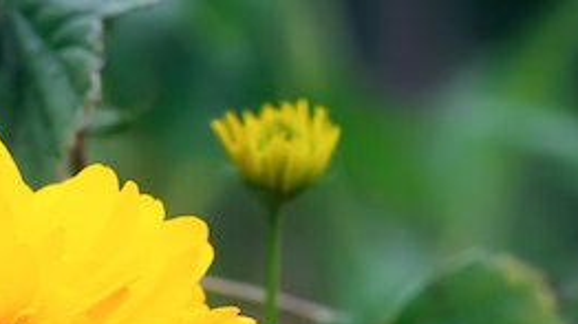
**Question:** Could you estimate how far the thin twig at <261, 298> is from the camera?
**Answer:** about 42.7cm

